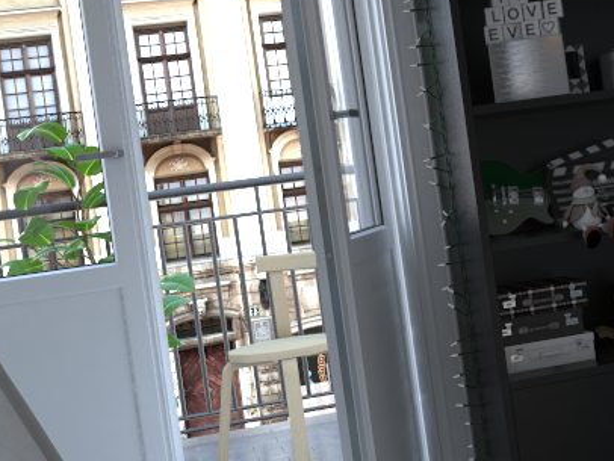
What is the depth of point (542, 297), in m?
3.096
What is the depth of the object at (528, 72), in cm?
305.6
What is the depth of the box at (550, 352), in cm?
312.7
